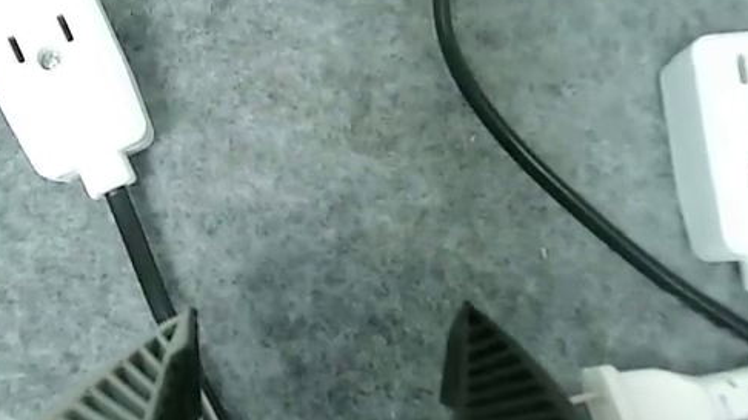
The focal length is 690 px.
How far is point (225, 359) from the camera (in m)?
0.162
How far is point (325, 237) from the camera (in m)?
0.168
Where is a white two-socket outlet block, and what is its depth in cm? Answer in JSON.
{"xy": [716, 85], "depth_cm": 15.4}
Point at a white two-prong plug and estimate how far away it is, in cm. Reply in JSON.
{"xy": [654, 416], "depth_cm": 14.4}
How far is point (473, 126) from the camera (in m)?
0.173
